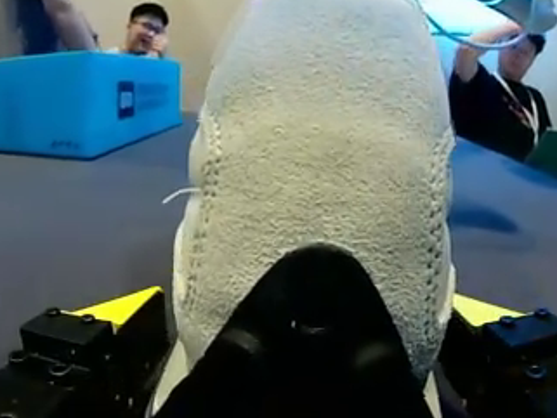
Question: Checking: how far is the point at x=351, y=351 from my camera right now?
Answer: 0.050 metres

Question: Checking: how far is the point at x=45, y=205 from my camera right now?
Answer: 0.275 metres

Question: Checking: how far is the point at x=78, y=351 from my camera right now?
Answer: 0.064 metres

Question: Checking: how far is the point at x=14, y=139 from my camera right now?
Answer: 0.433 metres

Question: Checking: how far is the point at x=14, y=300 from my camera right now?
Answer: 0.148 metres

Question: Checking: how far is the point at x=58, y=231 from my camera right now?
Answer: 0.231 metres

